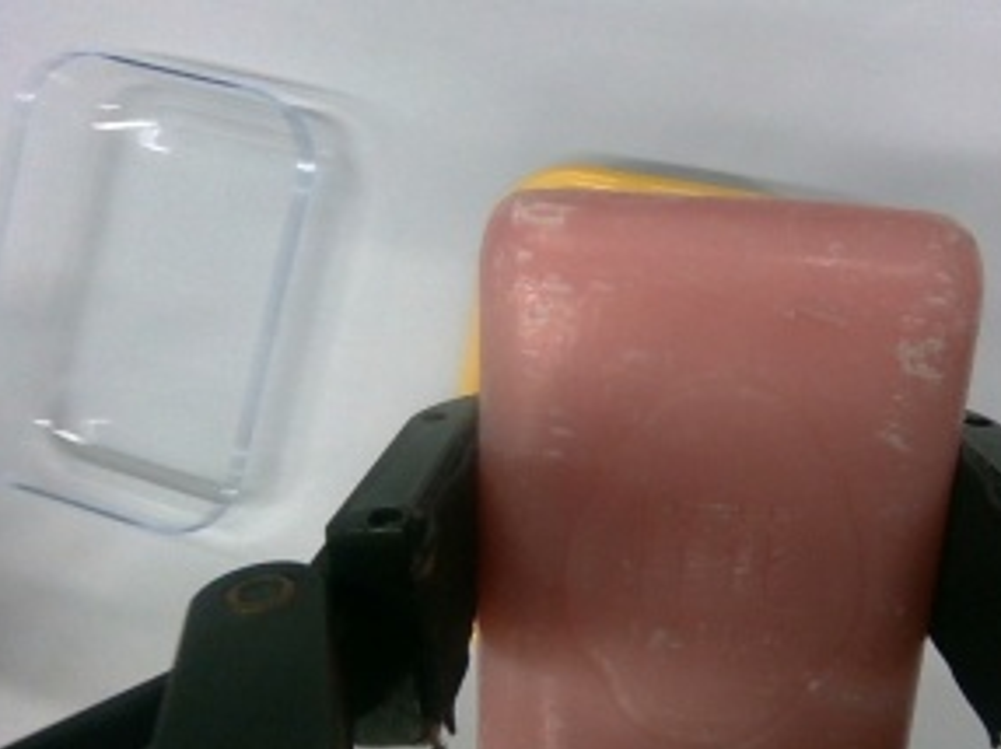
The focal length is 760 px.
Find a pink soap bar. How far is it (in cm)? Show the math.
Pixel: (726, 337)
Opposite edges: (484, 514), (943, 514)
Size in the image = 943 - 484 = 459 px
Real size ≈ 4.3 cm
Distance = focal length · real size / size in the image = 760 · 4.3 / 459 = 7.1 cm
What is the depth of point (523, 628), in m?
0.08
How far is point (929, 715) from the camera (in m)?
0.22
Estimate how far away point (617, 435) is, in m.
0.07
